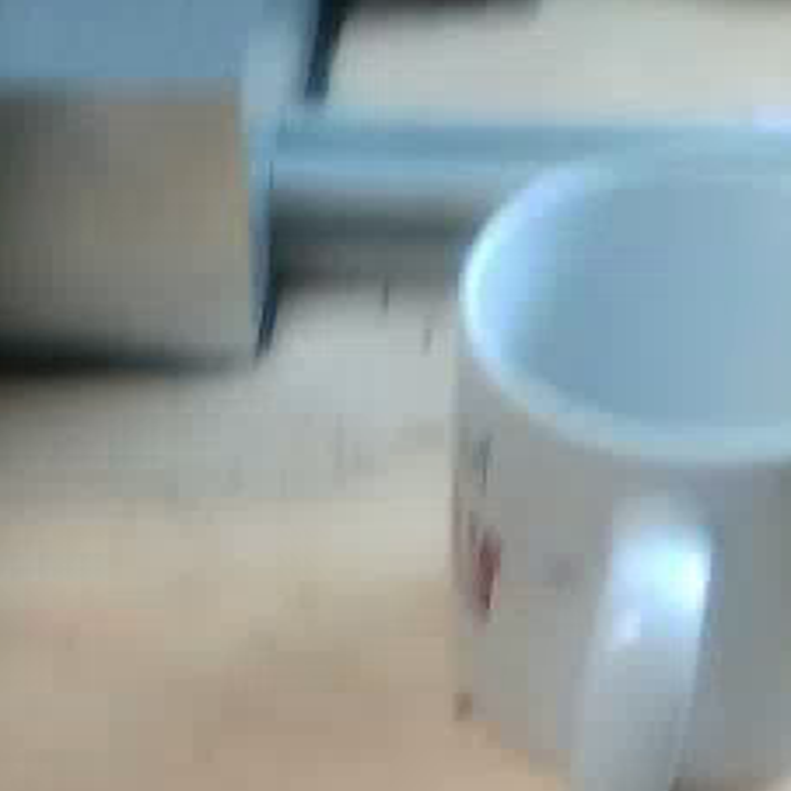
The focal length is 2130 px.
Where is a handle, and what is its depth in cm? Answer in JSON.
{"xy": [638, 677], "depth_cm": 33.7}
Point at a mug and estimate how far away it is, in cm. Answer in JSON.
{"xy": [701, 351], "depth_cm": 42.0}
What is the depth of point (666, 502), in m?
0.348
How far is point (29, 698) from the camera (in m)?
0.444
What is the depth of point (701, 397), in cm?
42.7
